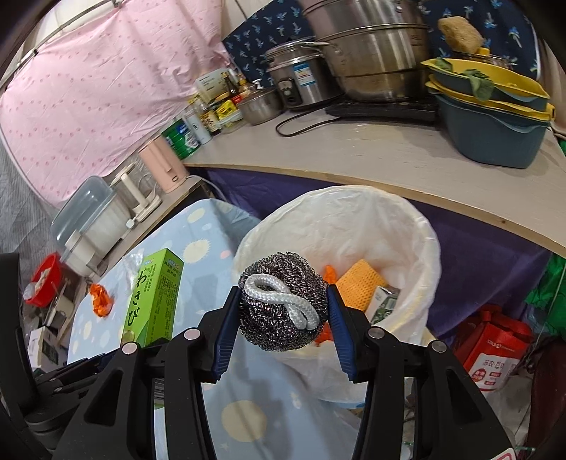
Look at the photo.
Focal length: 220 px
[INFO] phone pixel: Not in frame.
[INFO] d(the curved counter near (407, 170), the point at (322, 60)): 52.1 centimeters.
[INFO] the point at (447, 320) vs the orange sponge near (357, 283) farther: The point at (447, 320).
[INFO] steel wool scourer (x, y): (281, 304)
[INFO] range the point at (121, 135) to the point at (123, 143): 4.5 centimeters.
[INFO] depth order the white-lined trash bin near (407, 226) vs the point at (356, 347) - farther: The white-lined trash bin near (407, 226).
